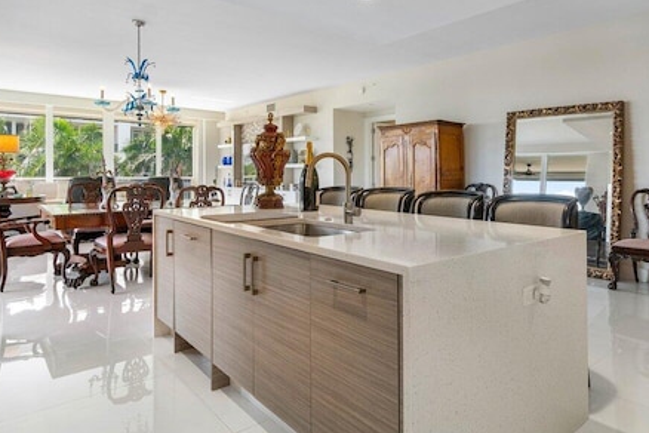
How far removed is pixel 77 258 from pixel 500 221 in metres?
4.32

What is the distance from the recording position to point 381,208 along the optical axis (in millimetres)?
3414

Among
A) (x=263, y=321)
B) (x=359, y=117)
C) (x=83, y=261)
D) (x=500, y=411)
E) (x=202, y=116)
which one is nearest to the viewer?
(x=500, y=411)

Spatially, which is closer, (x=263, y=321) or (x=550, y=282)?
(x=550, y=282)

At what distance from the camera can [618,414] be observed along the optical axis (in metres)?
1.85

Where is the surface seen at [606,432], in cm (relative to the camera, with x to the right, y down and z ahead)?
(118, 90, 173)

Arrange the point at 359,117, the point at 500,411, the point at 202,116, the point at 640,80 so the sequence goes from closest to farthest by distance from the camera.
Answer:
the point at 500,411 < the point at 640,80 < the point at 359,117 < the point at 202,116

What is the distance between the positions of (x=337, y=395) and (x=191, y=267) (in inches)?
53.7

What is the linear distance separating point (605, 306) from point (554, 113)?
2.16m

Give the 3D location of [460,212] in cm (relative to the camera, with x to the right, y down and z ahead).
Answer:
(90, -3, 273)

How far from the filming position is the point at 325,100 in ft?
25.5

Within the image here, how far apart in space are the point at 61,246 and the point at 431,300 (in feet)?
14.9

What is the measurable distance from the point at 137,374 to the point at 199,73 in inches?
207

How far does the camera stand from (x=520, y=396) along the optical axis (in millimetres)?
1475

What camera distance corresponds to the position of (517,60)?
15.6 feet

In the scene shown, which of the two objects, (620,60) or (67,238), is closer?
(620,60)

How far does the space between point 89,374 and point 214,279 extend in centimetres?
97

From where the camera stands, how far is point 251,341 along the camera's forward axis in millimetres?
1934

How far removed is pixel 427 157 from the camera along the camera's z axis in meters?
5.37

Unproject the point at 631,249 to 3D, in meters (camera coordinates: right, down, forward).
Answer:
(2.78, 0.31, 3.58)

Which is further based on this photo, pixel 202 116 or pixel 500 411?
pixel 202 116

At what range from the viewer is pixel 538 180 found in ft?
14.9

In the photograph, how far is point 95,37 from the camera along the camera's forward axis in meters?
5.06
